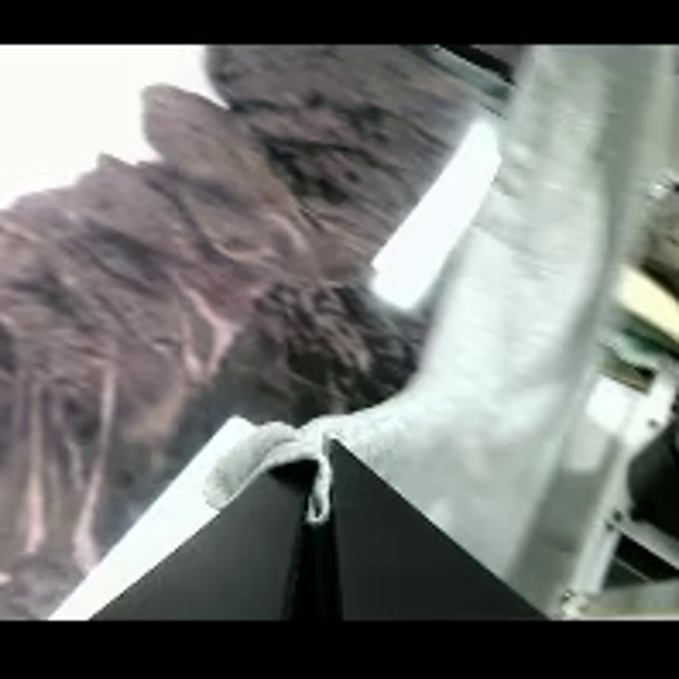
From the look of it, point (104, 516) is 27.8 inches from the camera.
Depth comparison of point (46, 282) and point (426, 173): the farther is point (426, 173).
In camera coordinates, point (313, 138) has a depth of 40.6 inches.
